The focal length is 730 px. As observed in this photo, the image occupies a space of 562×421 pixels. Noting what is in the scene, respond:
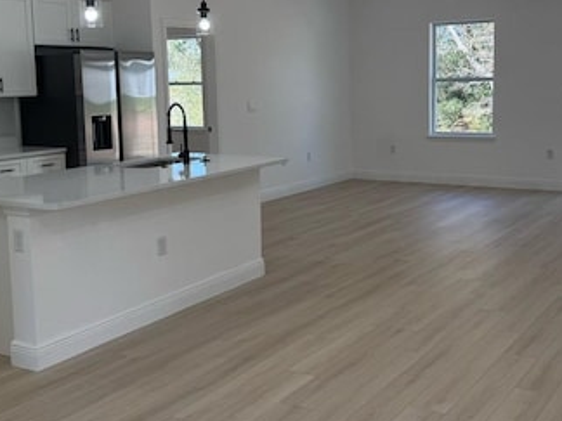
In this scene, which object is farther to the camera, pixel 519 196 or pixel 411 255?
pixel 519 196

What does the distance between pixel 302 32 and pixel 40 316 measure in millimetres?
6108

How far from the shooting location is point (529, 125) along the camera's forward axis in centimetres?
888

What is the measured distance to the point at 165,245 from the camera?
14.9 ft

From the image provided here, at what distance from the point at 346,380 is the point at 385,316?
3.19 feet

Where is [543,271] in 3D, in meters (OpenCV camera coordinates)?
(1.93, 0.44, 5.36)

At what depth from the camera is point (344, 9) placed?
32.3 ft

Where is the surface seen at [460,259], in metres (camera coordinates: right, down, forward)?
(1.41, 0.38, 5.76)

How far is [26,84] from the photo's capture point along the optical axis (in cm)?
623

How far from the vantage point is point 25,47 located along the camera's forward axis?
617 centimetres

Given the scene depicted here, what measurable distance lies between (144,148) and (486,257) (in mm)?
3171

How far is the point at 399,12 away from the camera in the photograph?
954cm

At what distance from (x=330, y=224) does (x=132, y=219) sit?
10.7ft

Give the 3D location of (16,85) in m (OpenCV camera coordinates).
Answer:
(-2.20, -1.05, 6.14)

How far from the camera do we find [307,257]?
596 cm

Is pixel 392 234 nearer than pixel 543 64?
Yes

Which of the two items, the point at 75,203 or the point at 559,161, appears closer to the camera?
the point at 75,203

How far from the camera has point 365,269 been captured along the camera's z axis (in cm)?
556

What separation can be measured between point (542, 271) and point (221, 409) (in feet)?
9.89

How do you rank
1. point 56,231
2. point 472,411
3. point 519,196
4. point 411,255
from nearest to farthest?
point 472,411, point 56,231, point 411,255, point 519,196

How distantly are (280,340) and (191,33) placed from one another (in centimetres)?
441

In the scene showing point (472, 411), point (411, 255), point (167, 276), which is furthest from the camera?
point (411, 255)

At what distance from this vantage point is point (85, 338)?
13.3ft
